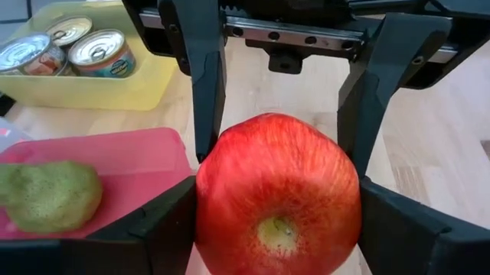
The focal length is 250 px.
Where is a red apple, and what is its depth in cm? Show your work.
Position in the image: (278, 221)
Opposite edges: (197, 194), (359, 194)
Size in the image = 359 - 197 = 162 px
Actual size: about 5.7 cm
Depth = focal length * actual size / size in the image = 250 * 5.7 / 162 = 8.8 cm
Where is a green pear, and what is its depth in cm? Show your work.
Position in the image: (50, 191)
Opposite edges: (49, 163), (53, 232)
Size in the image = sqrt((53 - 49)^2 + (232 - 163)^2) = 69 px
Actual size: about 6.3 cm
Depth = focal length * actual size / size in the image = 250 * 6.3 / 69 = 22.8 cm
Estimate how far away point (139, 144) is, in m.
0.239
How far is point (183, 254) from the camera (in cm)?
8.3
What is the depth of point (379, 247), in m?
0.077
